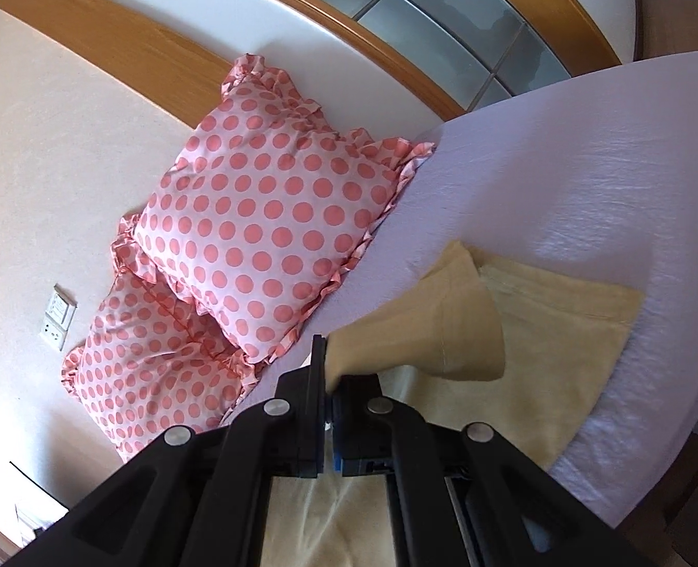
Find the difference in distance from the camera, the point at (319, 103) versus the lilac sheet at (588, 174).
16.6 inches

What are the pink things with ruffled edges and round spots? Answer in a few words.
Polka-dot pillows

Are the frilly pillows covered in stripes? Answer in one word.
No

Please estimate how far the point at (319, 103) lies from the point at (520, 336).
23.7 inches

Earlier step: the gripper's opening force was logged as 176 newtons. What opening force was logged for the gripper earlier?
The logged opening force was 176 newtons.

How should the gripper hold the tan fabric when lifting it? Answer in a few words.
Pinch an edge and lift gently

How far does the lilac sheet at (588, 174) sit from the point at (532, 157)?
2.9 inches

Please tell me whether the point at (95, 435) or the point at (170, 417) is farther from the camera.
the point at (95, 435)

